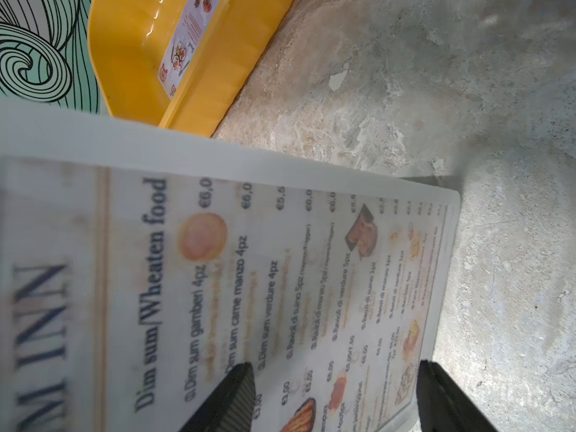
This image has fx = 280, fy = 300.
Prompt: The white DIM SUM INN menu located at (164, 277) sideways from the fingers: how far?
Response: left: 4.5 centimetres

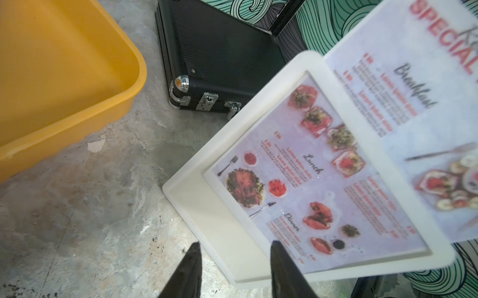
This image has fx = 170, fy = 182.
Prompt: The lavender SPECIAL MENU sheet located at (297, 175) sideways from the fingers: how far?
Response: right: 5.1 centimetres

